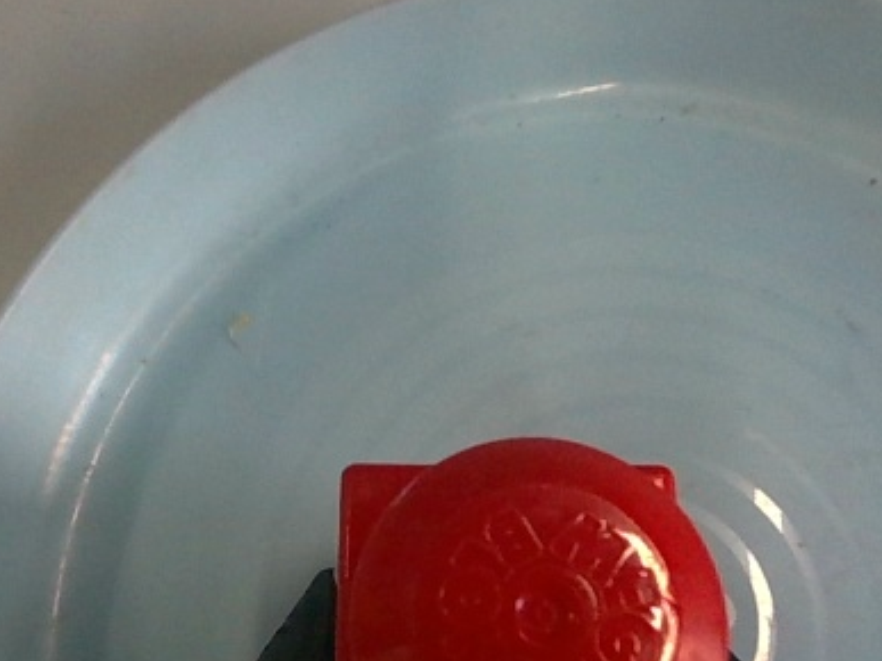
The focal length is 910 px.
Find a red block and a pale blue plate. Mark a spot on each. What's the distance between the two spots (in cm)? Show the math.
Red block: at (532, 607), depth ≈ 6.7 cm
Pale blue plate: at (769, 235), depth ≈ 13.8 cm
Gap across the image ≈ 6.1 cm
Depth gap = 13.8 - 6.7 = 7.1 cm
Straight-line distance = √(gap across the image² + depth gap²) = √(6.1² + 7.1²) = 9.4 cm
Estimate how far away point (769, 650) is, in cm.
11.8
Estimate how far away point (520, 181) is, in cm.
14.2
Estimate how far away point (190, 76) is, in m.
0.160
